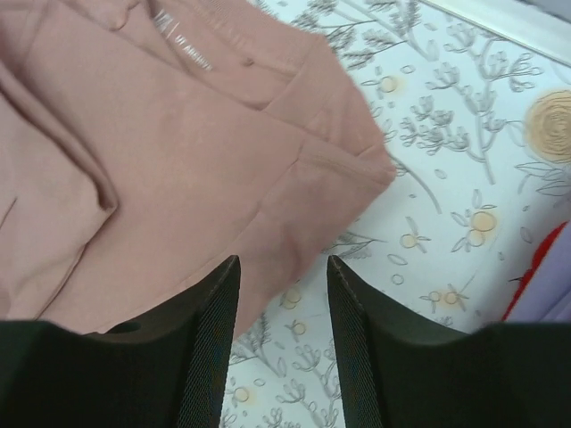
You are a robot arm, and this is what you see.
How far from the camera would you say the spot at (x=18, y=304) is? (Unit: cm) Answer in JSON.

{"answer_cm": 22}

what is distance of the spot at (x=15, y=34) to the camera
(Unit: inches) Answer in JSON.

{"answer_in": 9}

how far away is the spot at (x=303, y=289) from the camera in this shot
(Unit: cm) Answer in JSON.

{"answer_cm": 21}

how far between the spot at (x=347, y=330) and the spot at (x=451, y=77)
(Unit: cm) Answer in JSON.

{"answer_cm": 16}

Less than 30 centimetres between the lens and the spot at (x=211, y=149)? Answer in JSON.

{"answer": true}

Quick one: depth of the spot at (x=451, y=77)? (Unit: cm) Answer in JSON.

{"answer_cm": 19}

